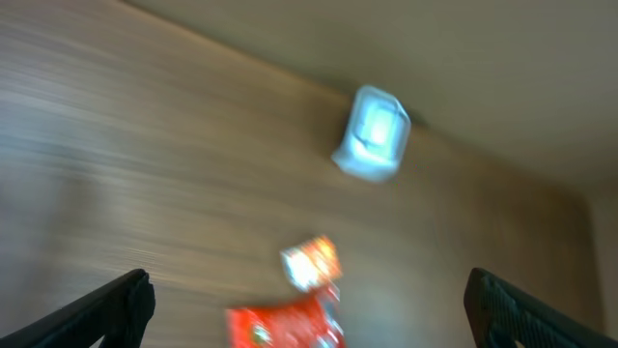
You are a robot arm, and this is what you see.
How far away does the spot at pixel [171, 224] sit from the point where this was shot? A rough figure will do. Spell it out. four hundred thirty millimetres
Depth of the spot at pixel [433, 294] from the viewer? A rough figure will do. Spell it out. five hundred seventy-four millimetres
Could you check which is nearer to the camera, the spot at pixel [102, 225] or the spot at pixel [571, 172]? the spot at pixel [102, 225]
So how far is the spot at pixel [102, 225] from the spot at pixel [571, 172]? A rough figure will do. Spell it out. nine hundred sixty-six millimetres
